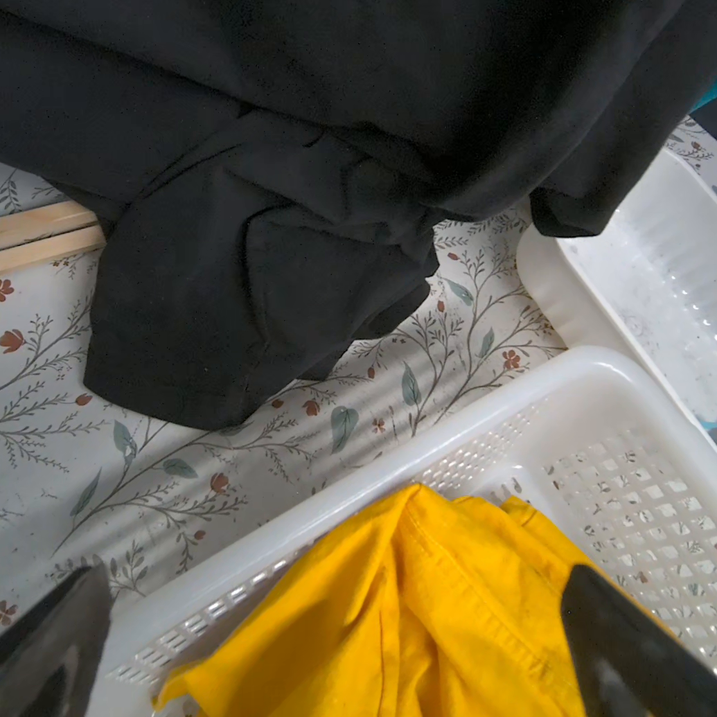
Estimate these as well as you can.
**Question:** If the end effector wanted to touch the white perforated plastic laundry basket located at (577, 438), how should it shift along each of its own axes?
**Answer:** Right by 6.1 in; down by 4.1 in; forward by 6.6 in.

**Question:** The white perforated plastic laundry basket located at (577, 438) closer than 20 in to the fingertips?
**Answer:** Yes.

